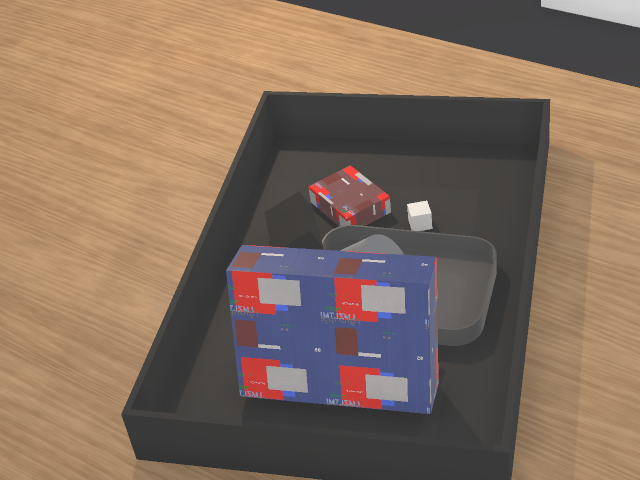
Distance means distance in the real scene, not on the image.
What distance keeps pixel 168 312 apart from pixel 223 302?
121 millimetres

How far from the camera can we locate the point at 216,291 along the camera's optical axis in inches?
56.20

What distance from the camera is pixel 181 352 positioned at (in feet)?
4.388

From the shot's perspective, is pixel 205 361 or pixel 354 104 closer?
pixel 205 361

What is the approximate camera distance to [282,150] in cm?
163.8

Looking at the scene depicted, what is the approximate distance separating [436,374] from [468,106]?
1.509ft

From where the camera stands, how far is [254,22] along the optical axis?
1.929 m

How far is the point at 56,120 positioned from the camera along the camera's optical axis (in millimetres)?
1768

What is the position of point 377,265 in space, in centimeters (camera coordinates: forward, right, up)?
(118.8, 6.0, -2.6)

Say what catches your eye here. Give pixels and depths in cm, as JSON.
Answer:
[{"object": "box", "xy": [335, 327], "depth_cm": 120.0}]

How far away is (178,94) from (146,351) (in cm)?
55.3

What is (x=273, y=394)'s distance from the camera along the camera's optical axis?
1261 mm

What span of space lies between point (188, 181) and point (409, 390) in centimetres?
54.2

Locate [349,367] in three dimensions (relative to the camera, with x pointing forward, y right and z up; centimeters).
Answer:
(122.0, 3.1, -13.6)

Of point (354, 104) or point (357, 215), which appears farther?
point (354, 104)

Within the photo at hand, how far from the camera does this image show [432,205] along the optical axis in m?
1.507

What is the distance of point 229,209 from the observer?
148.2 cm

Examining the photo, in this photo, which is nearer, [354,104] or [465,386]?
[465,386]
